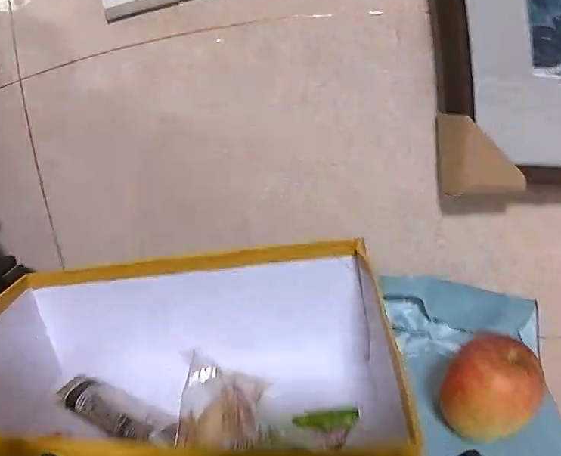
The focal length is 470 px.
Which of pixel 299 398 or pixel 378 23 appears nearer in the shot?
pixel 299 398

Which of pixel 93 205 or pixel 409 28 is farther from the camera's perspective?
pixel 93 205

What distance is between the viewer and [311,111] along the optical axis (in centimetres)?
49.0

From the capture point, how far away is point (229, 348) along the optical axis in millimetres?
412

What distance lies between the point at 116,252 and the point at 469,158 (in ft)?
1.384

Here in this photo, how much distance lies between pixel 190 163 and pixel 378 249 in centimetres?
23.4

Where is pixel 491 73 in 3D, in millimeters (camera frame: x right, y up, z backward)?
(212, 166, -424)

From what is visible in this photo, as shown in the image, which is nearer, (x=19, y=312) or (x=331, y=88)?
(x=19, y=312)

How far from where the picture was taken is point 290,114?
0.493m

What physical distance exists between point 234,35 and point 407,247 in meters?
0.305

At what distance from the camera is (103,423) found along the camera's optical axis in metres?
0.328

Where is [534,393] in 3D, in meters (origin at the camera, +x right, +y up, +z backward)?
(0.177, -0.104, -0.271)

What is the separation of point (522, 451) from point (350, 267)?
199 mm

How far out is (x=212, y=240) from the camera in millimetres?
544

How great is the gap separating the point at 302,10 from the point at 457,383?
1.267ft

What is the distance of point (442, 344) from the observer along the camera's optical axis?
0.433 metres

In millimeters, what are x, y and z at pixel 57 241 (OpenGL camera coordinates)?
(-289, -8, -560)

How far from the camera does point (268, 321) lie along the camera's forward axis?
1.311 ft

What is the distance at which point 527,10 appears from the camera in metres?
0.401

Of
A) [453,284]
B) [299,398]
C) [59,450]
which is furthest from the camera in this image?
[453,284]

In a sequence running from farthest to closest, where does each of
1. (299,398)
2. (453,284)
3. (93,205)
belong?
(93,205), (453,284), (299,398)

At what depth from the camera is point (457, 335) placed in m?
0.439

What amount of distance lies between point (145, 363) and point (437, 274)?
0.345m
